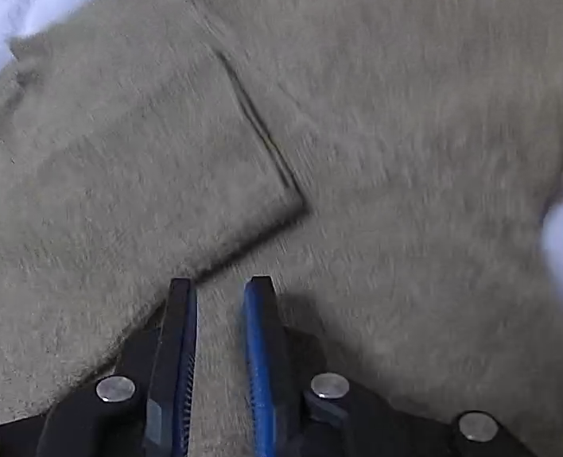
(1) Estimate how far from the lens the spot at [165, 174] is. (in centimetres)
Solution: 16.9 centimetres
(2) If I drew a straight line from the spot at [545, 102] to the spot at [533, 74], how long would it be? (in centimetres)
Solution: 1.0 centimetres
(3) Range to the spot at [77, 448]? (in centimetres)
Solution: 6.7 centimetres
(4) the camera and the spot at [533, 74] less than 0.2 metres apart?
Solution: Yes
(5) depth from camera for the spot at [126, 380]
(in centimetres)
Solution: 8.4 centimetres
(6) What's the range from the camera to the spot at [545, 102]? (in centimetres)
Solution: 11.7 centimetres
